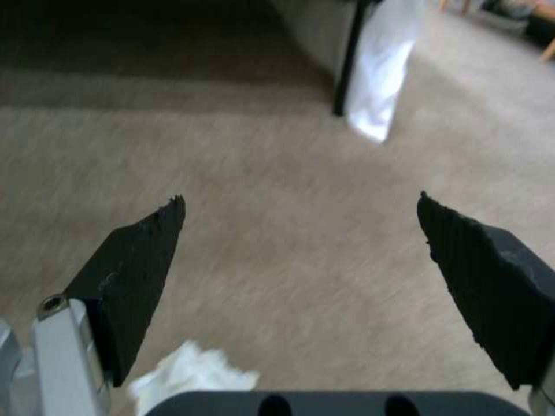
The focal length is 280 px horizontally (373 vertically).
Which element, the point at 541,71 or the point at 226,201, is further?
the point at 541,71

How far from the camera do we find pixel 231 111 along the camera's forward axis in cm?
61.6

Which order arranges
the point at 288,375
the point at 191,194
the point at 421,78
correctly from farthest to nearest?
the point at 421,78 > the point at 191,194 > the point at 288,375

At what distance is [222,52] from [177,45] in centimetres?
13.0

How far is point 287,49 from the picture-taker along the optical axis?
0.923m

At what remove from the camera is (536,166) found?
0.659 m

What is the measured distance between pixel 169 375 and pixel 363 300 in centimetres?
23.5

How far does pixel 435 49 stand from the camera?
3.933 feet

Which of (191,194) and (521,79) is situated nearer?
(191,194)

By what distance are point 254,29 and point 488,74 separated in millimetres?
914

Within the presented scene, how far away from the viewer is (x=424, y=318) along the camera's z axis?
356 mm

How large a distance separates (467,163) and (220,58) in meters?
0.660

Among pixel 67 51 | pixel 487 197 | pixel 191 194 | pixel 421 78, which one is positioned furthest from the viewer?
pixel 421 78

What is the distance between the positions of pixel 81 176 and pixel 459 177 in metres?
0.698

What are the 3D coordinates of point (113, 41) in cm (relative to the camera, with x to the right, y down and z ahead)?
(-45.4, -34.0, 76.5)

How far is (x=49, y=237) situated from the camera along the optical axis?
35.5 cm

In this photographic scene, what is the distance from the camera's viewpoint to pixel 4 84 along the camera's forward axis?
1.823 ft

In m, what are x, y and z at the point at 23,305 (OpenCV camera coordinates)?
(-0.271, 0.078, 0.296)

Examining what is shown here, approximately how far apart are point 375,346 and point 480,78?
108.0 centimetres

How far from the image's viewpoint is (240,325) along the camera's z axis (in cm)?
31.6

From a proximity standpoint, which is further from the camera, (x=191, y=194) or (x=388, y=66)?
(x=388, y=66)

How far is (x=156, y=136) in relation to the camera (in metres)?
0.522

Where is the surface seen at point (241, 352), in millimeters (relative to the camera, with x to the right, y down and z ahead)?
(-39, 115, 298)
